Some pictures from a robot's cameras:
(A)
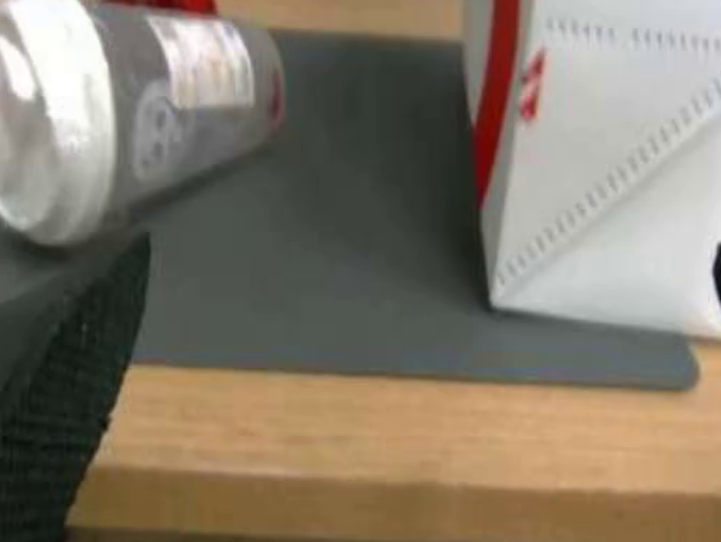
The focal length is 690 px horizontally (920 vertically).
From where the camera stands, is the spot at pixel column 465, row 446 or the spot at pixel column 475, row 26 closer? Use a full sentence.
Comparing the spot at pixel column 465, row 446 with the spot at pixel column 475, row 26, the nearer to the camera is the spot at pixel column 465, row 446.
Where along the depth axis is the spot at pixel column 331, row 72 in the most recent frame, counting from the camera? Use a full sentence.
The estimated depth of the spot at pixel column 331, row 72 in the most recent frame from the camera is 52.7 cm.
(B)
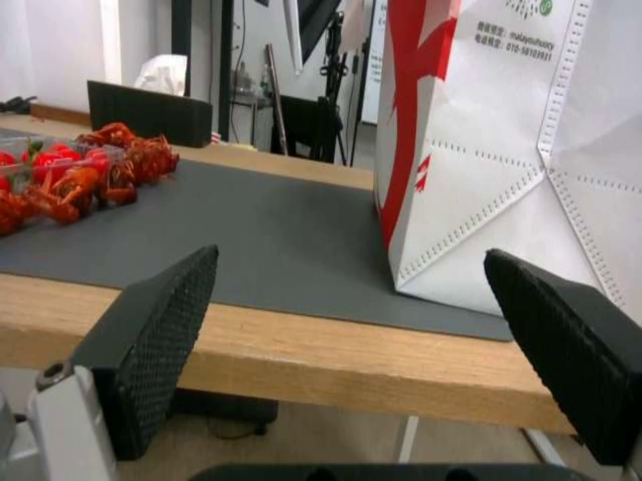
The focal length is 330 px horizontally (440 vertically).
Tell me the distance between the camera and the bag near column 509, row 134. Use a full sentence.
The range from the camera to the bag near column 509, row 134 is 22.7 cm.
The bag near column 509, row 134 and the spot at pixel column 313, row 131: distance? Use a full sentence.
Measured in 3D, the distance from the bag near column 509, row 134 to the spot at pixel column 313, row 131 is 256.4 cm.
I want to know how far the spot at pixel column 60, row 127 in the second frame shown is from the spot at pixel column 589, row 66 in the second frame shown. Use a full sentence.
Going straight from the spot at pixel column 60, row 127 in the second frame shown to the spot at pixel column 589, row 66 in the second frame shown covers 88.1 cm.
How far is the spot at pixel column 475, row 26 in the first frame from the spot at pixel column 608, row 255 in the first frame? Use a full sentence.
Between the spot at pixel column 475, row 26 in the first frame and the spot at pixel column 608, row 255 in the first frame, the distance is 12.9 cm.
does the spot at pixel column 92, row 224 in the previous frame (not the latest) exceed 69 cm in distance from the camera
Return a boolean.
False
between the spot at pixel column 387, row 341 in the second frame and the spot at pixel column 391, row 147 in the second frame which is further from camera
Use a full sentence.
Of the spot at pixel column 387, row 341 in the second frame and the spot at pixel column 391, row 147 in the second frame, the one with the larger depth is the spot at pixel column 391, row 147 in the second frame.
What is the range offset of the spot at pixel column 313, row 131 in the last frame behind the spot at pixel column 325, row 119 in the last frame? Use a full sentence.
The distance from the camera to the spot at pixel column 313, row 131 in the last frame minus the distance to the spot at pixel column 325, row 119 in the last frame comes out to 42.7 cm.
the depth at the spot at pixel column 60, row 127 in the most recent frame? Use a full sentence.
The range from the camera to the spot at pixel column 60, row 127 in the most recent frame is 69.1 cm.
